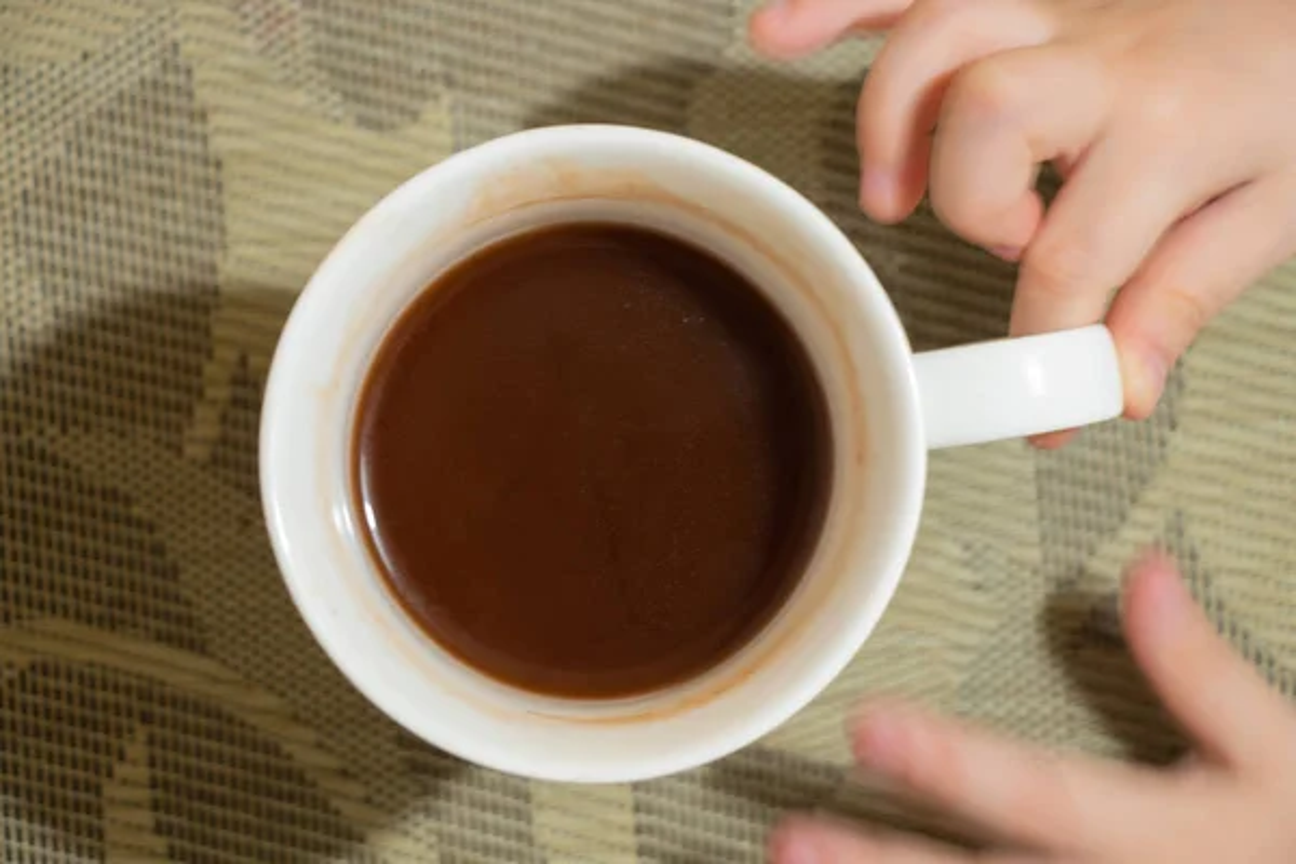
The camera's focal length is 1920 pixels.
Edge to edge, the mug rim located at (467, 741) spans 85 mm.
For the white ceramic mug located at (839, 355), the width is 85 mm.
